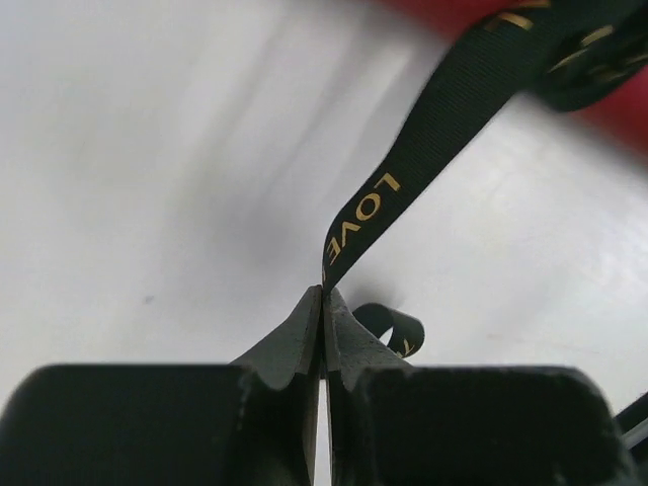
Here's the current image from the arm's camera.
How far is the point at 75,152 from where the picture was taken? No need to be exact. about 8 inches
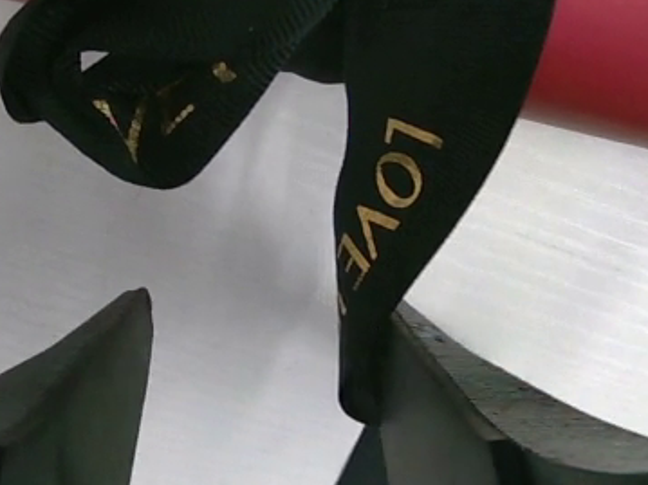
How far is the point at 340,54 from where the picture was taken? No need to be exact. about 4 inches
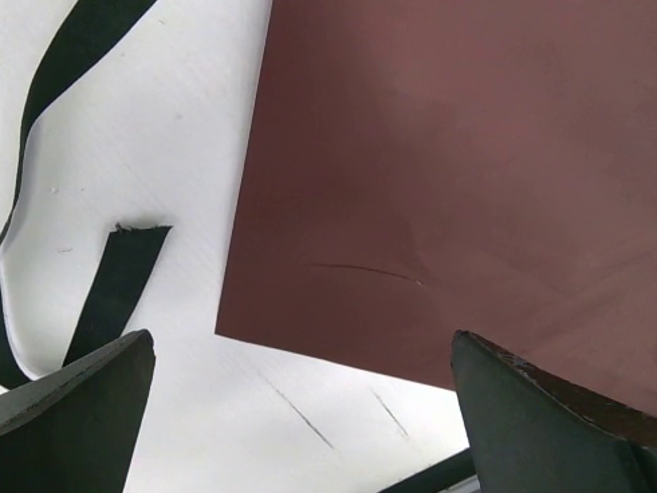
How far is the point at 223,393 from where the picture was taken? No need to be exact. about 11 inches
